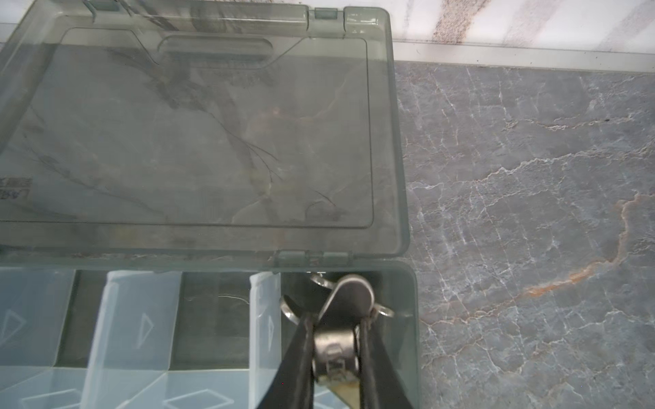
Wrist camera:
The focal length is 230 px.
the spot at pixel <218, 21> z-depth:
8 inches
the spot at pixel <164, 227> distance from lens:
7 inches
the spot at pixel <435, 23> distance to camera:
9 inches
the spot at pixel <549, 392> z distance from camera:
6 inches
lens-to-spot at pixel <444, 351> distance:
6 inches
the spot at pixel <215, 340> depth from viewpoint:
6 inches
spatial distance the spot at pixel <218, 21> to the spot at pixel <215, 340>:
9 inches
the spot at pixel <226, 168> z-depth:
7 inches
